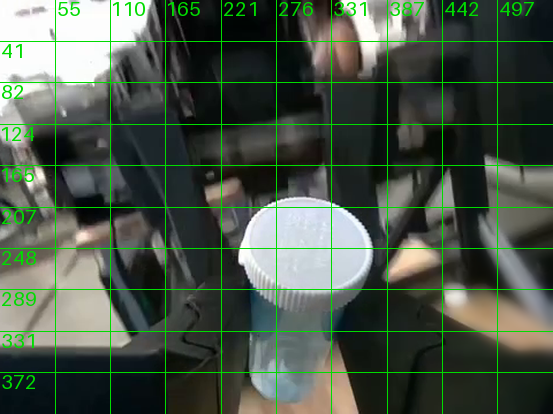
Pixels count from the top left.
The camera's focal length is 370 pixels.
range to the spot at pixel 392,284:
23.6 inches.
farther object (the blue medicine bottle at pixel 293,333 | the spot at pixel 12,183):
The spot at pixel 12,183.
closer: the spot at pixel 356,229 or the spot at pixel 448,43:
The spot at pixel 356,229.
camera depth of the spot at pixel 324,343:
3.6 inches.
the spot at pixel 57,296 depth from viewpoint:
115.7 inches.
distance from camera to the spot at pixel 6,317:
112.7 inches.
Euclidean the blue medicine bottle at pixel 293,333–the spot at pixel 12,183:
231.7 inches.
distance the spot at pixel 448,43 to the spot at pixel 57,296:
134.9 inches.
